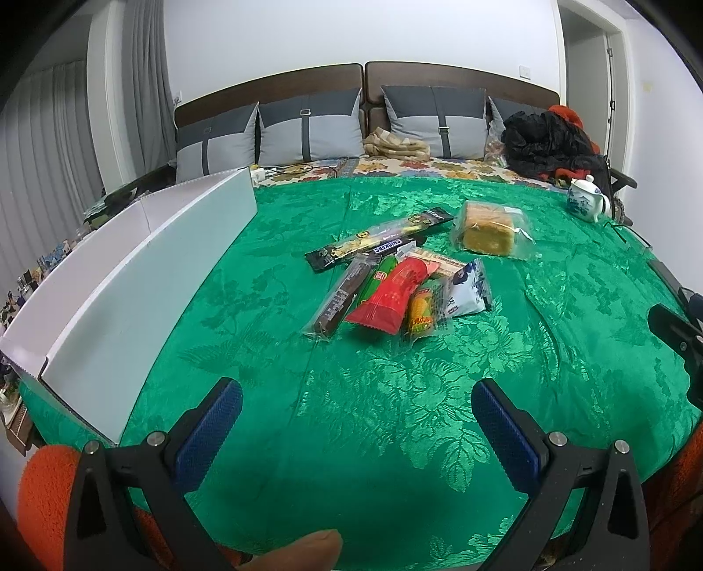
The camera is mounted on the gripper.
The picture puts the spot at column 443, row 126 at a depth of 111.4 cm.
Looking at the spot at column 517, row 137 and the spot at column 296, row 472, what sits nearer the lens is the spot at column 296, row 472.
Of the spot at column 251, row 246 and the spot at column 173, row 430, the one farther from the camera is the spot at column 251, row 246.
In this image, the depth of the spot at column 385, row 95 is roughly 111.5 cm.
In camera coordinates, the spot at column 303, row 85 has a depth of 115.2 cm.
